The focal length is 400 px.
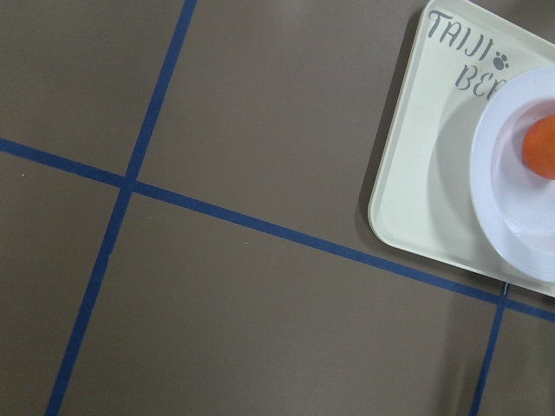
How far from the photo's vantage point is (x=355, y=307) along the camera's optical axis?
0.394 m

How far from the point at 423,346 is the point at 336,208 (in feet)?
0.553

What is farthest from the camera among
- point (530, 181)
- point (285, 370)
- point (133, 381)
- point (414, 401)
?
point (530, 181)

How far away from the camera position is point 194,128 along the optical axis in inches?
14.20

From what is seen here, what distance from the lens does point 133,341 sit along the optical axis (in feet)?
1.131

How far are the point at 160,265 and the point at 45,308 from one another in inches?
3.80

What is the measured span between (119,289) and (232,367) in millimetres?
122

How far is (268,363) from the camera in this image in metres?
0.372

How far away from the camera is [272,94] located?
37.8cm

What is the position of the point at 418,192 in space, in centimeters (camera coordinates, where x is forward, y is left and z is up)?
(41.1, -14.3, 1.8)

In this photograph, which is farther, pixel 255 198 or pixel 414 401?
pixel 414 401

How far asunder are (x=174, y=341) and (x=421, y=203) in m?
0.272

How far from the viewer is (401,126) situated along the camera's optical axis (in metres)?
0.407

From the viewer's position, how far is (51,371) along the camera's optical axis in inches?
12.94

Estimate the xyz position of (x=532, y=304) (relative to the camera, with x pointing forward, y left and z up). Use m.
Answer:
(0.446, -0.282, -0.105)

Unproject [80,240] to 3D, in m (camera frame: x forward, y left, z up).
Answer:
(0.336, 0.165, -0.025)

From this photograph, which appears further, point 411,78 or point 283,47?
point 411,78

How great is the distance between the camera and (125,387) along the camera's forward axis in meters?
0.342

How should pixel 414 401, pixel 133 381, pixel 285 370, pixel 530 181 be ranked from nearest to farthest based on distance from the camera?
pixel 133 381, pixel 285 370, pixel 414 401, pixel 530 181

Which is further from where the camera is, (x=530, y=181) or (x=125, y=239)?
(x=530, y=181)

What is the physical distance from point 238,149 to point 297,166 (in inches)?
2.29

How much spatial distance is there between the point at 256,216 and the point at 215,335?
4.47 inches

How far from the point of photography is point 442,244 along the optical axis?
41.7 centimetres
